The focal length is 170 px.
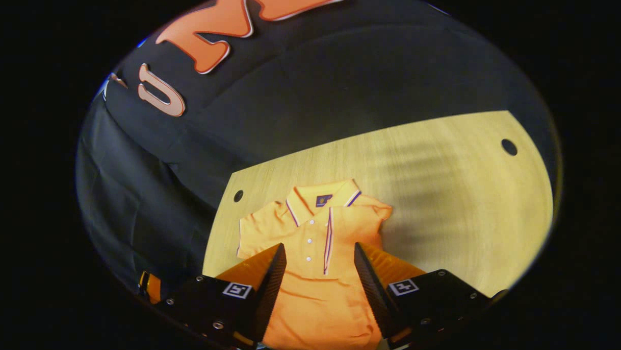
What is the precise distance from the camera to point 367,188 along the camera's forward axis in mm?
336

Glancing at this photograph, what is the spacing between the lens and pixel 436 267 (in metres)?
0.156

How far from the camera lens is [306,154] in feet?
1.667

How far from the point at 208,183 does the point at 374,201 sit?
0.758m

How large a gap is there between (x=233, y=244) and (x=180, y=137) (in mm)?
512

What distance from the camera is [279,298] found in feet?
0.820

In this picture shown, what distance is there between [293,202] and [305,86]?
0.306 m

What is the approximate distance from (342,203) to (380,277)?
25.4 cm

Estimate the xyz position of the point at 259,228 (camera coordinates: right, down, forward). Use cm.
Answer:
(-13.9, 16.4, 41.1)

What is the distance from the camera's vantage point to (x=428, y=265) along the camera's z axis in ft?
0.547

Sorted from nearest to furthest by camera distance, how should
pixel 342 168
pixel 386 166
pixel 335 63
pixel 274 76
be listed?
1. pixel 335 63
2. pixel 274 76
3. pixel 386 166
4. pixel 342 168

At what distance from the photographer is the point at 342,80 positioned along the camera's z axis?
27.5 centimetres

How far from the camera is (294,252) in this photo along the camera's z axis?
0.319 m

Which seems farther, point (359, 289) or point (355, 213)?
point (355, 213)

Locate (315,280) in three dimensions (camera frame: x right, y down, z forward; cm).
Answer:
(0.9, 23.1, 25.5)

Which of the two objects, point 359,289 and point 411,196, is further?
point 411,196

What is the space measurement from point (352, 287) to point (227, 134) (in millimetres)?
577

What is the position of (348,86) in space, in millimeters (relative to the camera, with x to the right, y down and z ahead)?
(77, -209, 286)

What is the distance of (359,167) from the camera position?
14.85 inches

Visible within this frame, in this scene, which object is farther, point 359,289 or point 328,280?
point 328,280

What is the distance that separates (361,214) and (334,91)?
0.292m

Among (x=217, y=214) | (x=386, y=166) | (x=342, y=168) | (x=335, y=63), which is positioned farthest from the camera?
(x=217, y=214)

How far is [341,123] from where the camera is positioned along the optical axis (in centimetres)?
40.3
